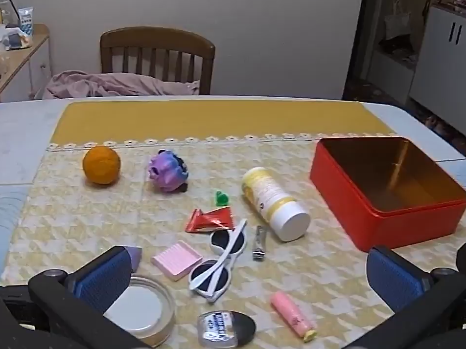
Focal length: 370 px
Q1. Could a parallel gripper set to 0.1 m close around the purple toy?
A1. yes

Q2. What's the camera's distance to the purple toy?
A2. 0.476 m

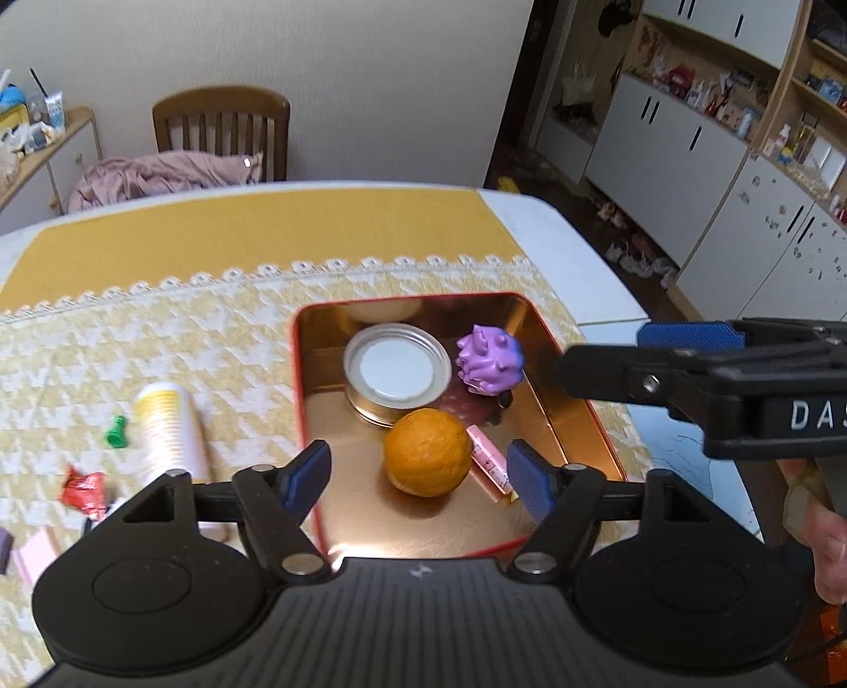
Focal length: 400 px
Q3. Could a parallel gripper set to 0.09 m close around the orange?
A3. yes

Q4. What's the camera's distance to the red-rimmed gold tin tray?
A4. 0.239 m

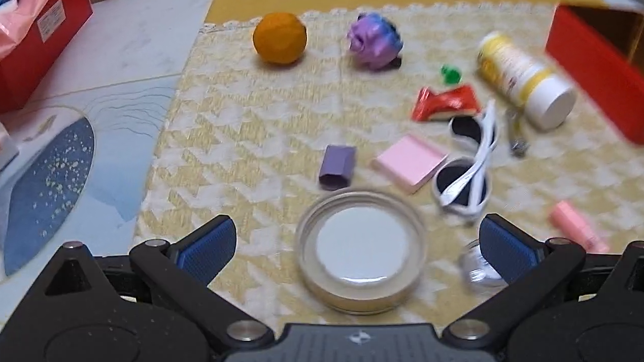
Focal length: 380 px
Q5. Could a parallel gripper set to 0.2 m close around the round tin at pixel (x=361, y=244)?
A5. yes

Q6. What's the camera's distance to the orange ball?
A6. 0.359 m

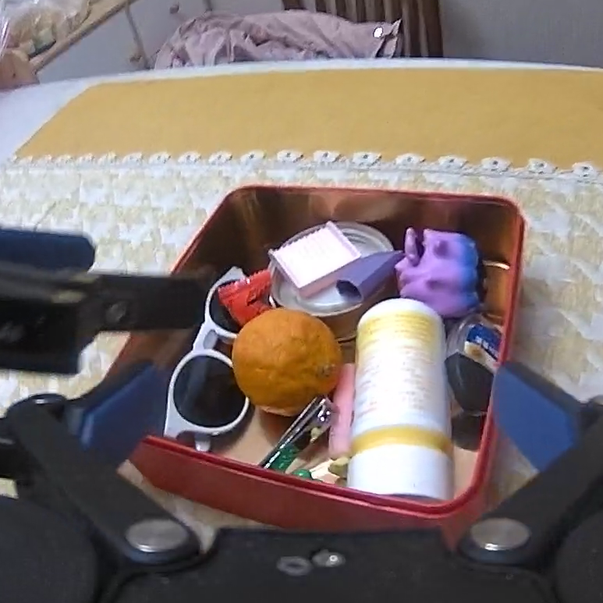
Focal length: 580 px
Q7. What's the camera's distance to the orange?
A7. 0.270 m

